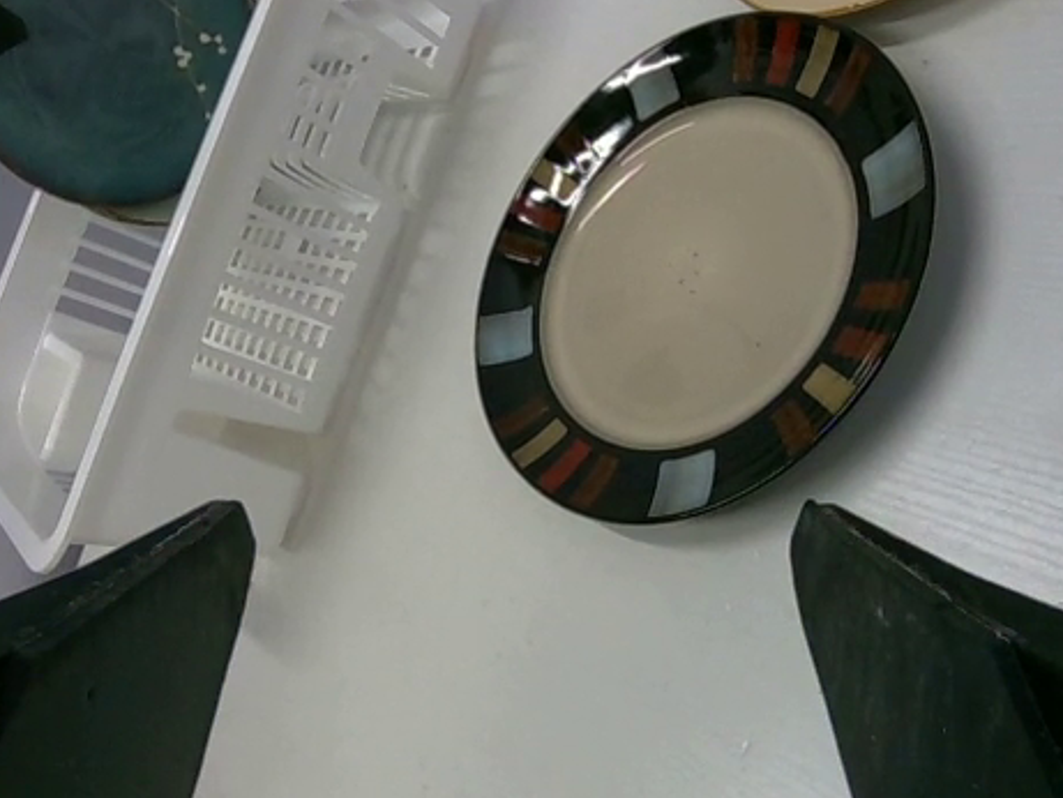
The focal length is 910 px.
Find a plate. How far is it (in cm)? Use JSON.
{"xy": [704, 264], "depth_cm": 38.0}
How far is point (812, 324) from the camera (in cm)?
33.4
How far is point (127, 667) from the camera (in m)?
0.10
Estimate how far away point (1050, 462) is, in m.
0.27
